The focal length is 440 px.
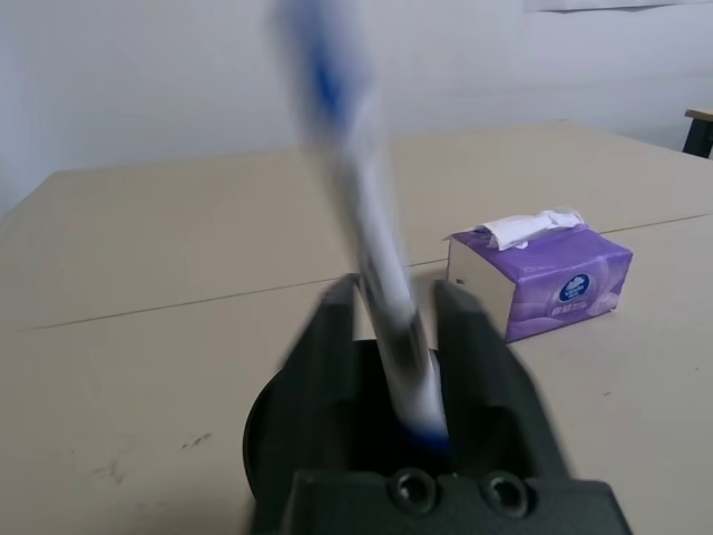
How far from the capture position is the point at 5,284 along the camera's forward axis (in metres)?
0.463

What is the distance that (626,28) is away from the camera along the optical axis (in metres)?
1.418

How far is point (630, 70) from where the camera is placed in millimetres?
1490

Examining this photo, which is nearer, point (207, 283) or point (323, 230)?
point (207, 283)

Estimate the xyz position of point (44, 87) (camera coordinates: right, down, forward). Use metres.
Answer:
(-0.672, -0.396, 0.938)

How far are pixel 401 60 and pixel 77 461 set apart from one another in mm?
1221

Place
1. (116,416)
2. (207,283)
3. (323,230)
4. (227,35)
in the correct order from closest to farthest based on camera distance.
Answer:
1. (116,416)
2. (207,283)
3. (323,230)
4. (227,35)

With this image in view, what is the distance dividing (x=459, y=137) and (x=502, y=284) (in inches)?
29.42

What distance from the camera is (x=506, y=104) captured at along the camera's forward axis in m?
1.385

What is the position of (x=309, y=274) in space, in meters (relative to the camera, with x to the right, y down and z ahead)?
(-0.049, 0.004, 0.465)

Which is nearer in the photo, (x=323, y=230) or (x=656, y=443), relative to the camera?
(x=656, y=443)

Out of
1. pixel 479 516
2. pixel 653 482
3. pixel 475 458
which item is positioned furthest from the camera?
pixel 653 482

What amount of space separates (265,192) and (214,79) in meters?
0.506

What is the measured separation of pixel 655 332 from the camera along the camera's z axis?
0.363m

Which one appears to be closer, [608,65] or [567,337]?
[567,337]

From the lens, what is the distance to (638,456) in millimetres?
262

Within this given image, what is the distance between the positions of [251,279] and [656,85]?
1.743m

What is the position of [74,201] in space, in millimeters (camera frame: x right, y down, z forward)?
(-452, -112, 698)

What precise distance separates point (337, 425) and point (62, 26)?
116.0 cm

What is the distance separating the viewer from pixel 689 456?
0.261m

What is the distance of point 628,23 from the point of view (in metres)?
1.415

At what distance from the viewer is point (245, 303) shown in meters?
0.418

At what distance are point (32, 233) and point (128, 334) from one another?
1.082 ft
